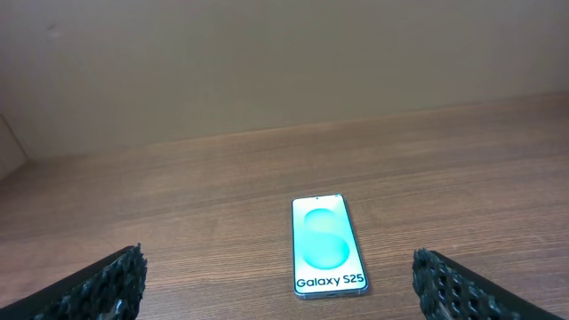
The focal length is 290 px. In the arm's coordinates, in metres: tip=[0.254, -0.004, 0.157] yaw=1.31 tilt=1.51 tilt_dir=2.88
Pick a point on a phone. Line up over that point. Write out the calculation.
Phone: at (329, 271)
Spot straight below the gripper: below the image
Gap right in the image ≈ 0.026 m
Gap up in the image ≈ 0.129 m
Image right, in the arm's axes = (cos(yaw), sin(yaw)) = (cos(1.31), sin(1.31)) = (0.258, 0.966)
Image up, in the arm's axes = (-sin(yaw), cos(yaw)) = (-0.966, 0.258)
Move = gap right × image right + gap up × image up = 0.026 × (0.258, 0.966) + 0.129 × (-0.966, 0.258) = (-0.118, 0.058) m
New position = tip + move = (0.254, -0.004) + (-0.118, 0.058) = (0.136, 0.054) m
Distance to move = √((-0.118)² + 0.058²) = 0.131 m
Lined up already (within 0.02 m)? 0.131 ≥ 0.02, so no
